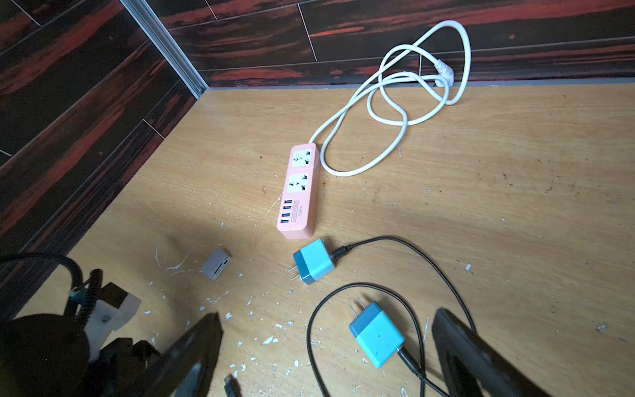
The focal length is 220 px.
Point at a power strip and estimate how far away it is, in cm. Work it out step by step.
Position in the image: (300, 192)
Opposite edges: (294, 239), (304, 143)
Span in the image = √((304 − 294)² + (239 − 143)²) = 97 px
Physical span ≈ 16.0 cm
Depth = focal length × physical span ÷ span in the image = 220 × 16.0 ÷ 97 = 36.3 cm
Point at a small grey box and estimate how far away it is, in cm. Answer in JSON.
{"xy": [216, 263], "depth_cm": 35.4}
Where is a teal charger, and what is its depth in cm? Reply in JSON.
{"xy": [376, 339], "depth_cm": 22.9}
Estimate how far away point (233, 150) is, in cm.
51.0
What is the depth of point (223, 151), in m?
0.518
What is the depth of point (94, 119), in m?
0.543
